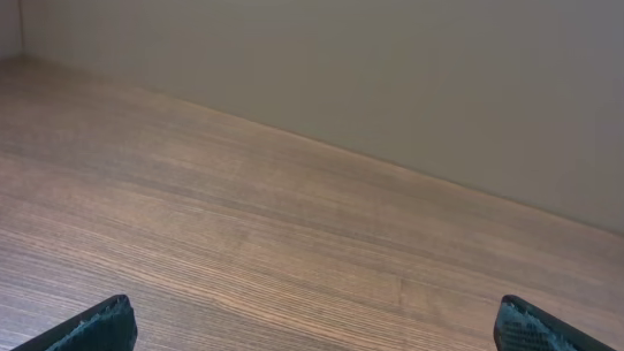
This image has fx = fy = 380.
depth reading for the spot at 147,334 - 10.3 in
distance from camera to the spot at 461,251 - 18.0 in
the spot at 588,97 distance from lens - 21.1 in
depth at the spot at 22,196 - 13.6 in
the spot at 595,115 camera distance - 21.5 in
the spot at 415,82 z-depth - 22.2 in
depth to the spot at 211,177 - 17.8 in
